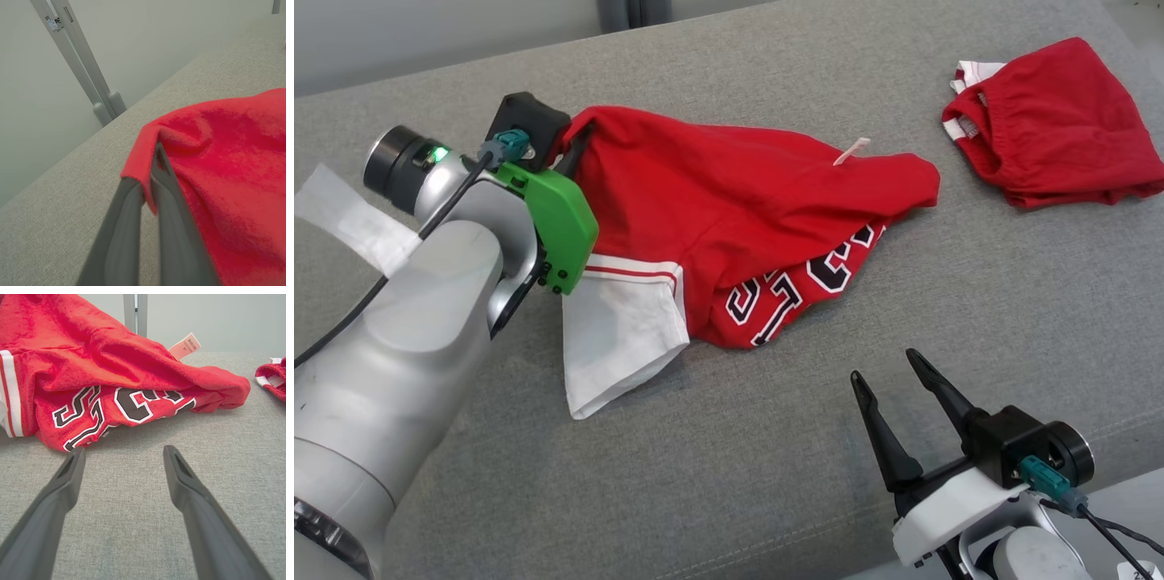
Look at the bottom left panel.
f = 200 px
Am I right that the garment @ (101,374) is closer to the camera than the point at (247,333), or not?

Yep

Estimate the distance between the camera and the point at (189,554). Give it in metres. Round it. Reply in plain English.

0.16 m from the camera.

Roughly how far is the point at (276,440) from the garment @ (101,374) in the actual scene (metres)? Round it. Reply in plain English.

Roughly 0.20 m in a straight line.

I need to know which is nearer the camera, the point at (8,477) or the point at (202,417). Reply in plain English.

Closer: the point at (8,477)

